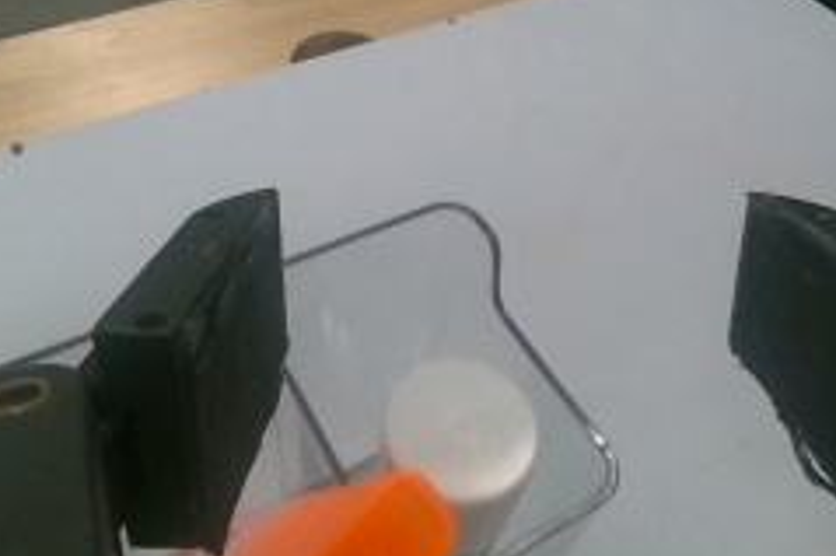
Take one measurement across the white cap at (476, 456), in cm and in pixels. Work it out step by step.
Real span ≈ 2.7 cm
Edges: (413, 372), (512, 503)
Span in the image = √((512 - 413)² + (503 - 372)²) = 164 px
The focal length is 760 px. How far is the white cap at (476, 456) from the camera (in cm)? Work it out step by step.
Distance from the camera = focal length × real span / span in the image = 760 × 2.7 / 164 = 12.5 cm
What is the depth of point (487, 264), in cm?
14.9
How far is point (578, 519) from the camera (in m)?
0.128
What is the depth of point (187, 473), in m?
0.073
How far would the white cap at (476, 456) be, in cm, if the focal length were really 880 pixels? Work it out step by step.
Distance from the camera = focal length × real span / span in the image = 880 × 2.7 / 164 = 14.5 cm
